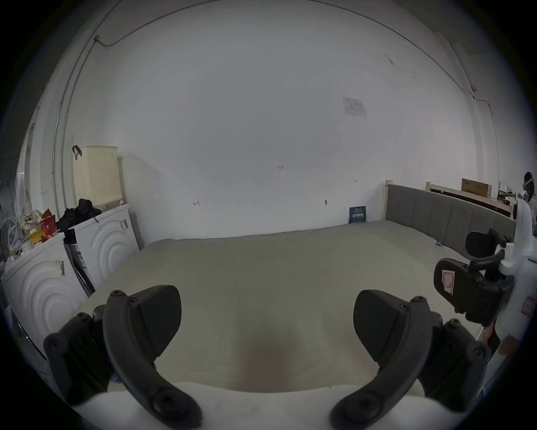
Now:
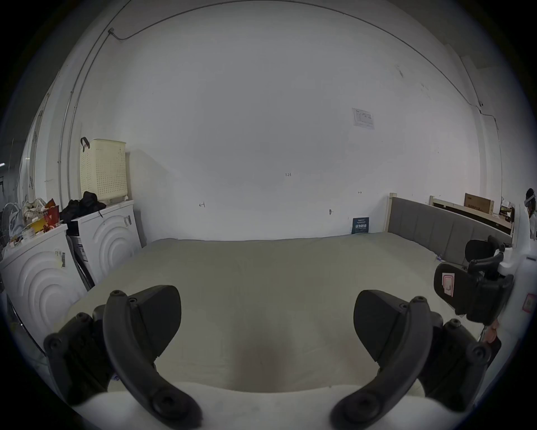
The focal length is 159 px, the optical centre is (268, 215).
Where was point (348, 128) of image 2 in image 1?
[339, 118]
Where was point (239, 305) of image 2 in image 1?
[238, 301]
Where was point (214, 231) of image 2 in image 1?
[210, 229]
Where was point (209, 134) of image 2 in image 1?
[200, 132]
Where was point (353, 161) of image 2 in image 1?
[346, 151]
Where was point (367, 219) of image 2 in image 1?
[363, 208]
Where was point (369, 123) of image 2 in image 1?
[360, 111]
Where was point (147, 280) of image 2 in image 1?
[146, 282]
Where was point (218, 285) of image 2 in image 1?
[216, 282]
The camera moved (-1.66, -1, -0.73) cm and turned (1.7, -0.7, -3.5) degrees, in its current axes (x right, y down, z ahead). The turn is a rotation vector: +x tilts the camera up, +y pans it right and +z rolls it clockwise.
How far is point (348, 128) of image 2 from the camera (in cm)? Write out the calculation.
Same point in image 1: (339, 118)
Lens distortion: too large to triangulate
Depth ≈ 104.8 cm
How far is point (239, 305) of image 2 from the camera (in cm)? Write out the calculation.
Same point in image 1: (238, 301)
Lens distortion: too large to triangulate
Depth ≈ 51.7 cm
